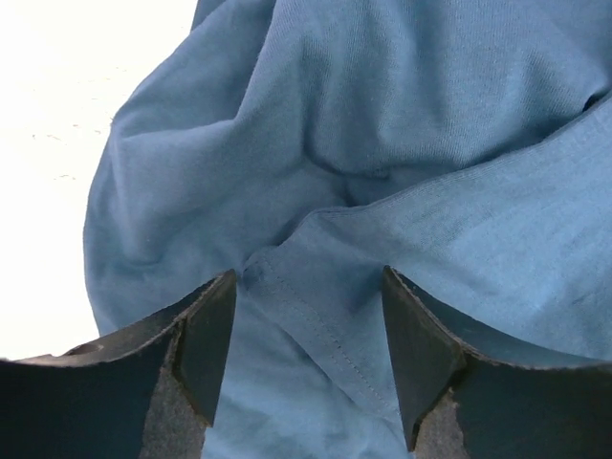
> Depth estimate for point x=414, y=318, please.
10.4 cm
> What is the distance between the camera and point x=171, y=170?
13.9 cm
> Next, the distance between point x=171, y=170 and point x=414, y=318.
9.9 cm
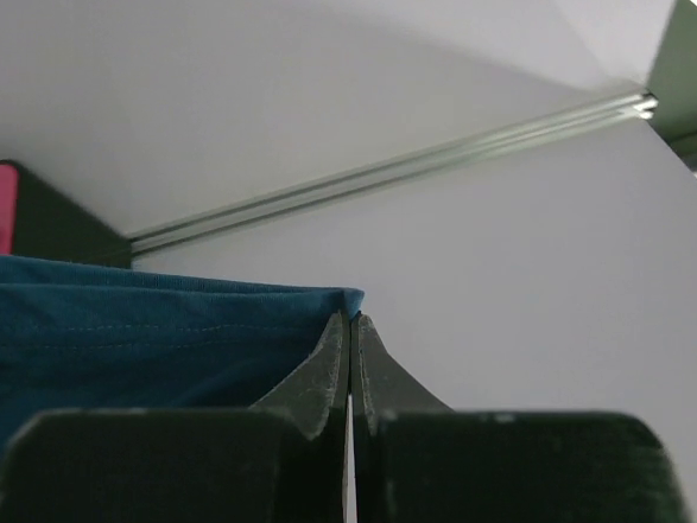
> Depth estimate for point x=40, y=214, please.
49.6 cm
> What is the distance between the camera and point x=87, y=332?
18.3 cm
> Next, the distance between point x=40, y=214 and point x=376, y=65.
40.3 cm
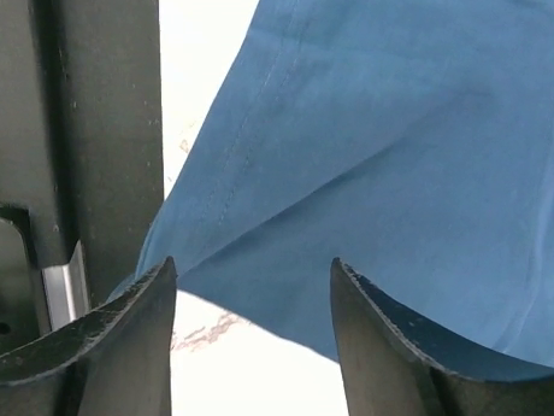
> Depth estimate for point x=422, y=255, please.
20.3 cm
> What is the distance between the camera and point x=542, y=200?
19.8 cm
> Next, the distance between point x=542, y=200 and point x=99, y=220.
18.6 cm
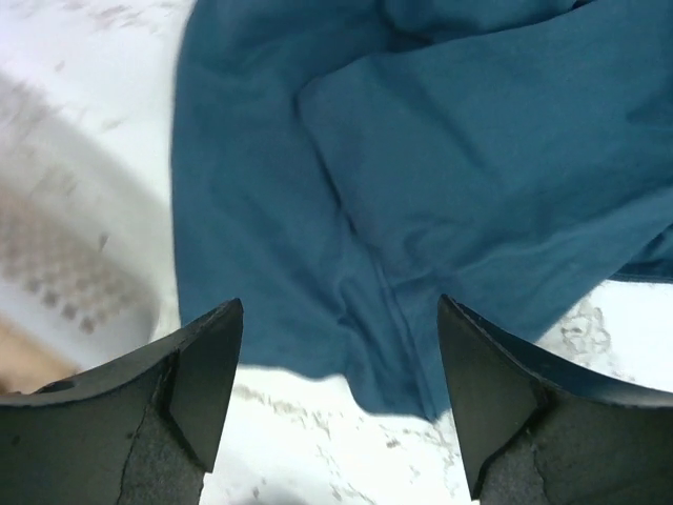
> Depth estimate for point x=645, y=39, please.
17.5 cm
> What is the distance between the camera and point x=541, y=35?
17.2 cm
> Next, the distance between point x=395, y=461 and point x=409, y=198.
21.1 cm
